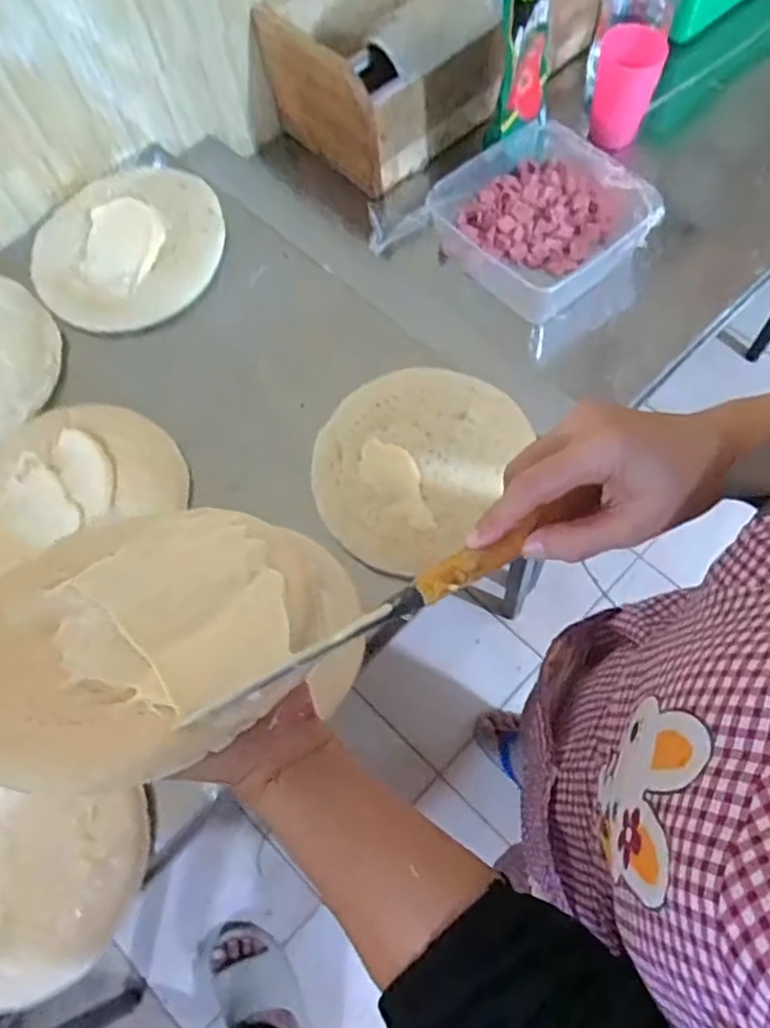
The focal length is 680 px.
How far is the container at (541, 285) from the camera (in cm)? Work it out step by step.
Endpoints: (605, 152), (475, 281)
True span ≈ 21.1 cm
Apparent span = √((605 − 475)² + (281 − 152)²) = 183 px
Depth = focal length × true span ÷ apparent span = 680 × 21.1 ÷ 183 = 78.4 cm
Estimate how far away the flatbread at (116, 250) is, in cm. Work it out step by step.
Endpoints: (31, 249), (224, 249)
True span ≈ 20.4 cm
Apparent span = 224 − 31 = 193 px
Depth = focal length × true span ÷ apparent span = 680 × 20.4 ÷ 193 = 71.9 cm
